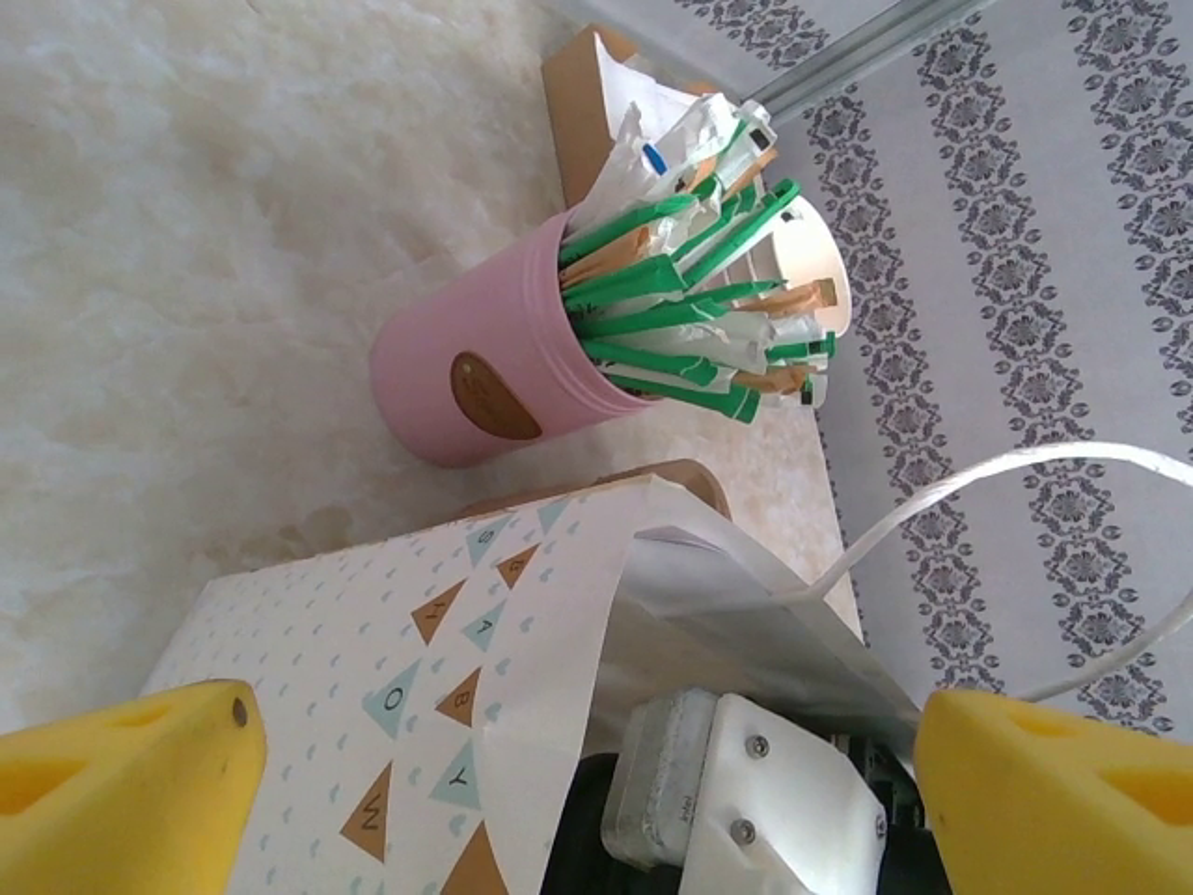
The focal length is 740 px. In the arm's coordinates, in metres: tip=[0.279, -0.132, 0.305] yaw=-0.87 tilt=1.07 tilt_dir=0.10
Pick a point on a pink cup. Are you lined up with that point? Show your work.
Pink cup: at (481, 373)
Going straight down, the gripper lands at: (52, 718)
Error right in the image ~ 0.122 m
Error up in the image ~ 0.160 m
Image right, in the arm's axes = (cos(yaw), sin(yaw)) = (cos(-0.87), sin(-0.87)) = (0.645, -0.764)
Image up, in the arm's axes = (-sin(yaw), cos(yaw)) = (0.764, 0.645)
Move = error right * image right + error up * image up = 0.122 * (0.645, -0.764) + 0.160 * (0.764, 0.645) = (0.201, 0.010) m
Target = tip + move = (0.279, -0.132) + (0.201, 0.010) = (0.480, -0.122) m
Length of the move = sqrt(0.201**2 + 0.010**2) = 0.201 m
Lined up (within 0.02 m)? 0.201 >= 0.02, so no
